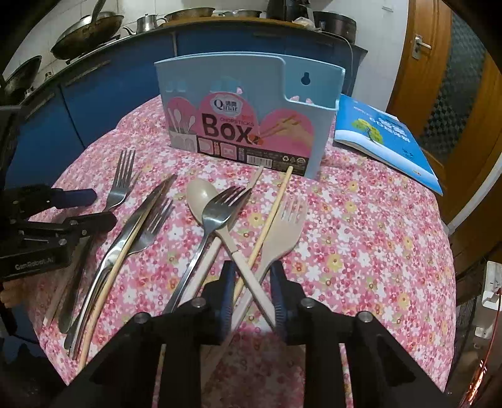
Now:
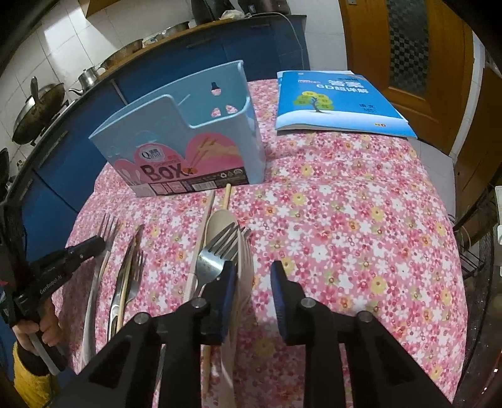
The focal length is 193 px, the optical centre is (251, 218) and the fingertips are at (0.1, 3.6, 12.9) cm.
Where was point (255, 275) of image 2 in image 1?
[303, 262]
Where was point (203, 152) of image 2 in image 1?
[282, 128]
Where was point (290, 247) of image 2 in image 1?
[339, 246]
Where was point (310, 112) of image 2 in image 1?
[365, 138]
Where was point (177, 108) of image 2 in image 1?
[282, 75]
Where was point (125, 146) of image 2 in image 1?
[197, 86]
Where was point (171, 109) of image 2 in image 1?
[275, 72]
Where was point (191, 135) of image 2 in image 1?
[279, 106]
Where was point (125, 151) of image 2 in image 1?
[193, 91]
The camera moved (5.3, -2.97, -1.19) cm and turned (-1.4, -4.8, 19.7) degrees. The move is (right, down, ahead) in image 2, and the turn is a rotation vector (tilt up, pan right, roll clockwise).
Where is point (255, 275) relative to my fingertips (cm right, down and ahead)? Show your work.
Match in image 1: (303, 262)
Lens distortion: small
With the camera's turn undone = (303, 262) rotated by (1.4, 4.8, -19.7) degrees = (332, 235)
Disparity in x = 332 - 255 = 77 px
Pixels from centre = 332 - 251 = 81 px
Depth = (focal length * move right - pixels from centre * move ahead) / disparity = (193 * 5.3 - 81 * (-1.19)) / 77 = (1022.9 - (-96.39)) / 77 = 1119.29 / 77 = 14.5 cm
Right of the camera = (x - centre x) * depth / focal length = (255 - 251) * 14.5 / 193 = 0.3 cm
Down from the camera = (y - centre y) * depth / focal length = (275 - 218) * 14.5 / 193 = 4.3 cm
From the fingertips = (right, down, depth) - fingertips = (0.3, 4.3, 14.5) - (0.1, 3.6, 12.9) = (0.2, 0.7, 1.6) cm
Between the fingers? maybe
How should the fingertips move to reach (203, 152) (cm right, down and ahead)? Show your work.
Match in image 1: (282, 128)
Lens distortion: small
With the camera's turn undone = (282, 128) rotated by (1.4, 4.8, -19.7) degrees = (265, 113)
Disparity in x = 265 - 203 = 62 px
Pixels from centre = 265 - 251 = 14 px
Depth = (focal length * move right - pixels from centre * move ahead) / disparity = (193 * 5.3 - 14 * (-1.19)) / 62 = (1022.9 - (-16.66)) / 62 = 1039.56 / 62 = 16.8 cm
Right of the camera ~ -4.4 cm
Down from the camera ~ -6.1 cm
From the fingertips = (right, down, depth) - fingertips = (-4.4, -6.1, 16.8) - (0.1, 3.6, 12.9) = (-4.5, -9.7, 3.9) cm
Between the fingers? no
